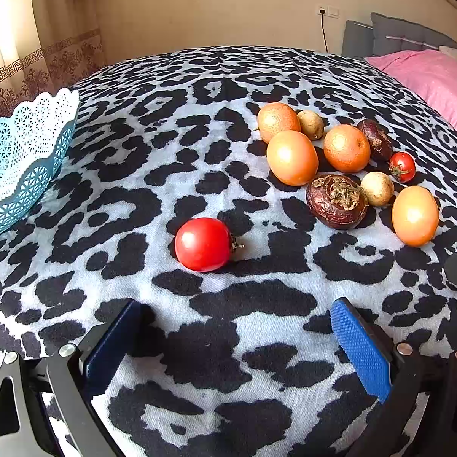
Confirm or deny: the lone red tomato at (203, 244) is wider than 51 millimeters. nope
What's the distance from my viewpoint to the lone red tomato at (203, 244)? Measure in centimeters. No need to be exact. Close to 11 centimeters.
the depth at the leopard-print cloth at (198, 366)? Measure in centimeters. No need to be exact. 9 centimeters, roughly.
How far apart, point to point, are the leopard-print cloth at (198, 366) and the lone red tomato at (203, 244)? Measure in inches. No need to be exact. I'd say 2 inches.
